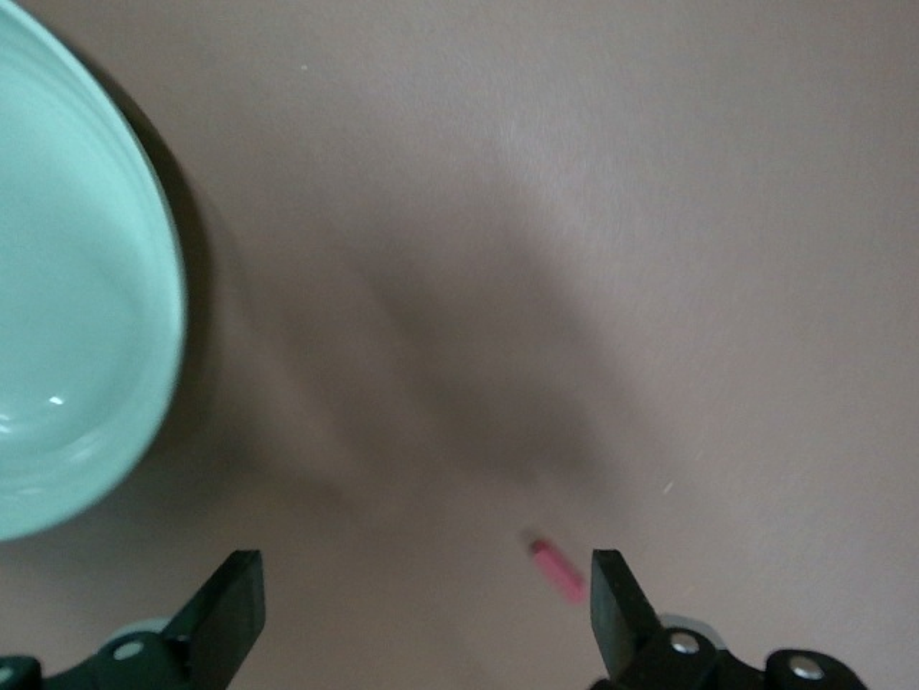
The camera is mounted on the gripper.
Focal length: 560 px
> Where does the pale mint-green plate at (72, 288) lie vertically with respect to the gripper's line of approach, according to the wrist camera?
A. down by 8.2 centimeters
B. up by 8.2 centimeters
B
> Side offset from my fingertips to the bar at (556, 562)?
A. left by 4.7 centimeters
B. right by 4.7 centimeters
B
> In the gripper's frame of reference, is the bar at (556, 562) up or down from the jaws' axis, and how much?
A. up by 2.8 centimeters
B. down by 2.8 centimeters
B
> Along the viewing direction, how far away is the bar at (556, 562)?
A. 10.6 centimeters
B. 22.3 centimeters
C. 15.4 centimeters
B
> Work out how far left or right the pale mint-green plate at (72, 288) is from the claw.
A. right by 13.3 centimeters
B. left by 13.3 centimeters
B
